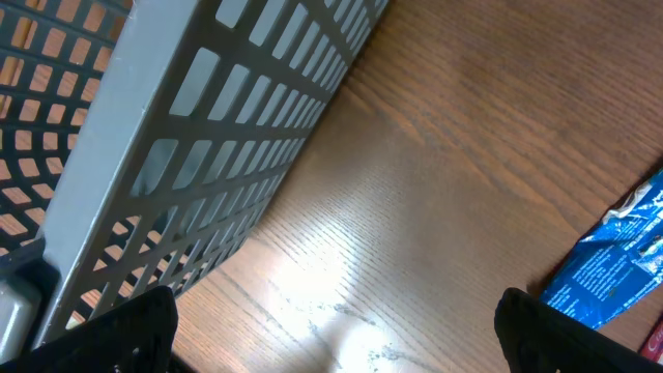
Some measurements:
| the blue packet at [611, 273] depth (from camera) (inches) | 10.8 |
| the blue packet at [611, 273] left/right from fingers (inches) | right 9.0 |
